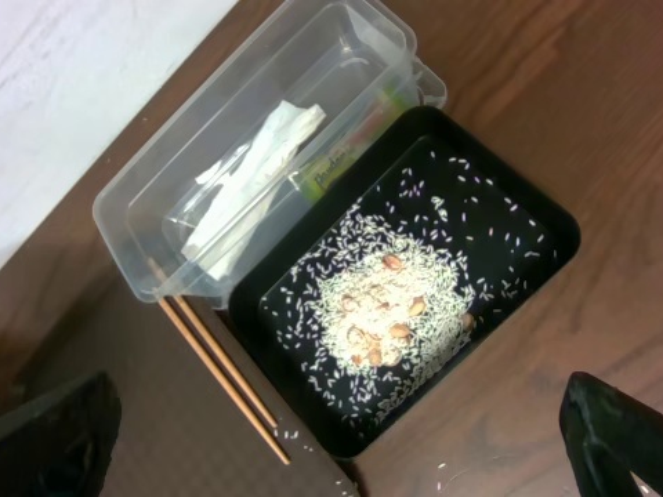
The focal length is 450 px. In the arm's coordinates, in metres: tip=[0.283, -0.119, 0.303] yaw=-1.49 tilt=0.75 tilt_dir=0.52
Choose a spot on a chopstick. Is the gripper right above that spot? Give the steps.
Chopstick: at (180, 325)
Going straight down, the gripper lands at: (471, 368)
Error right in the image ≈ -0.299 m
Error up in the image ≈ 0.038 m
Image right, in the arm's axes = (cos(yaw), sin(yaw)) = (cos(-1.49), sin(-1.49)) = (0.081, -0.997)
Image up, in the arm's axes = (-sin(yaw), cos(yaw)) = (0.997, 0.081)
Move = error right × image right + error up × image up = -0.299 × (0.081, -0.997) + 0.038 × (0.997, 0.081) = (0.014, 0.301) m
Target = tip + move = (0.283, -0.119) + (0.014, 0.301) = (0.297, 0.182) m
Length of the move = √(0.014² + 0.301²) = 0.301 m
Lined up (within 0.02 m)? 0.301 ≥ 0.02, so no
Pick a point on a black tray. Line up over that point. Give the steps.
Black tray: at (511, 213)
Going straight down, the gripper lands at: (471, 368)
Error right in the image ≈ 0.042 m
Error up in the image ≈ 0.130 m
Image right, in the arm's axes = (cos(yaw), sin(yaw)) = (cos(-1.49), sin(-1.49)) = (0.081, -0.997)
Image up, in the arm's axes = (-sin(yaw), cos(yaw)) = (0.997, 0.081)
Move = error right × image right + error up × image up = 0.042 × (0.081, -0.997) + 0.130 × (0.997, 0.081) = (0.133, -0.031) m
Target = tip + move = (0.283, -0.119) + (0.133, -0.031) = (0.416, -0.150) m
Length of the move = √(0.133² + (-0.031)²) = 0.137 m
Lined up already (within 0.02 m)? 0.137 ≥ 0.02, so no
